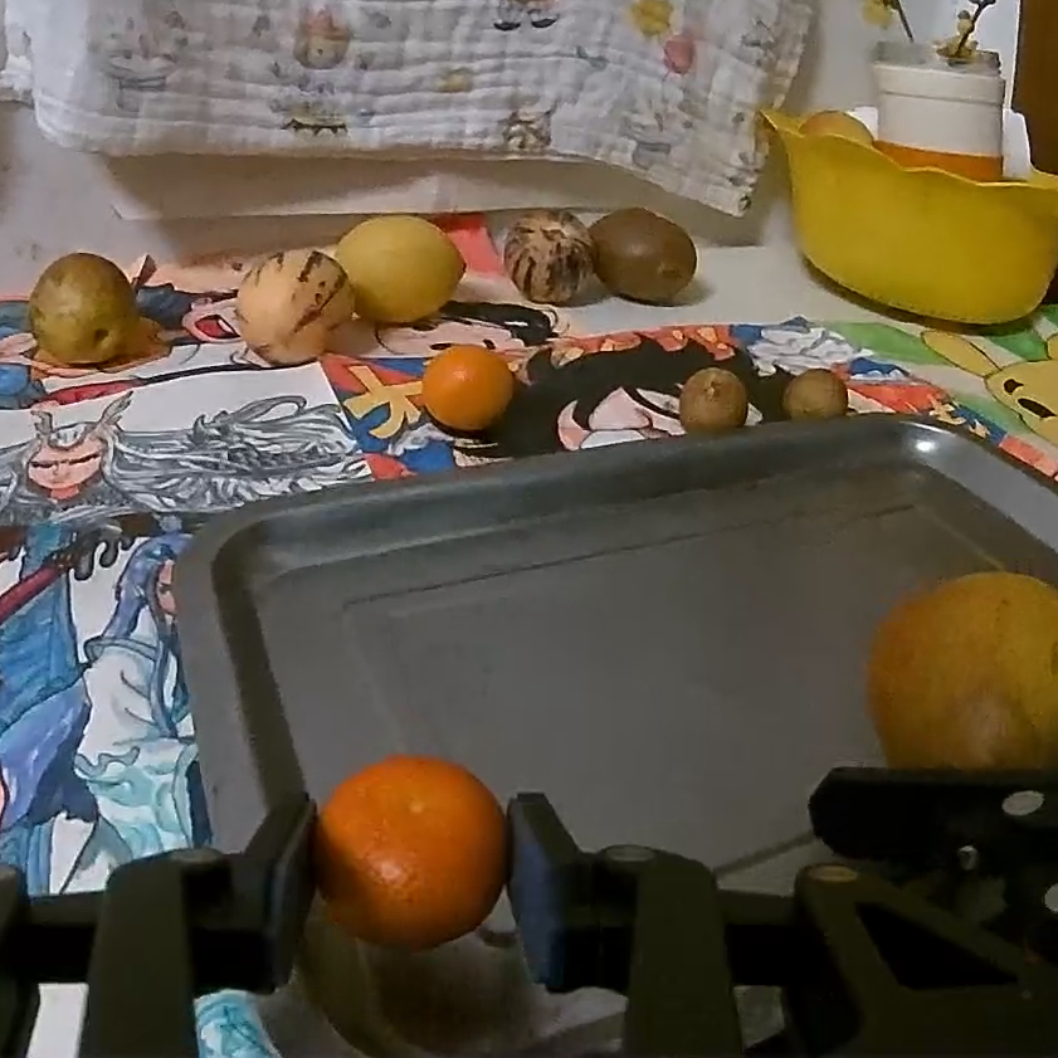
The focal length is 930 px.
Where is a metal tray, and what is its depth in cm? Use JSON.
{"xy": [635, 633], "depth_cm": 25.2}
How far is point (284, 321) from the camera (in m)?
0.381
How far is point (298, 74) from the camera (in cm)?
43.1
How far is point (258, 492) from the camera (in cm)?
31.6
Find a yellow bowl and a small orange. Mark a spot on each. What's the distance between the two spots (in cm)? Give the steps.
Yellow bowl: at (929, 242), depth ≈ 42.7 cm
Small orange: at (412, 838), depth ≈ 13.7 cm
Gap in the image plane ≈ 36.2 cm
Depth gap = 42.7 - 13.7 = 29.0 cm
Straight-line distance = sqrt(gap in the image plane^2 + depth gap^2) = sqrt(36.2^2 + 29.0^2) = 46.4 cm
